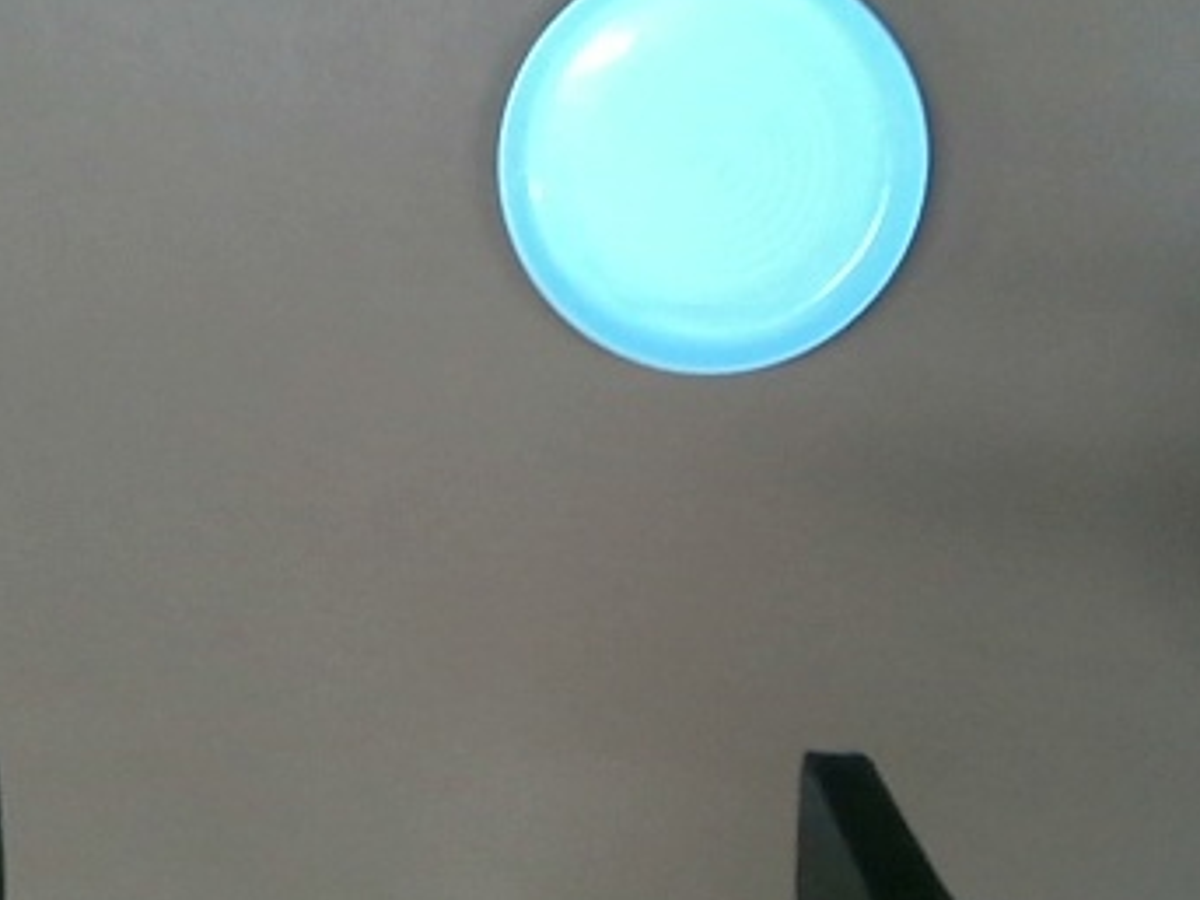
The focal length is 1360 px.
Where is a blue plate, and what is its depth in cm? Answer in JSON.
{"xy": [718, 141], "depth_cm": 60.4}
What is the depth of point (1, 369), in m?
0.689
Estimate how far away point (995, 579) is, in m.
0.616
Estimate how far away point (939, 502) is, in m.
0.615
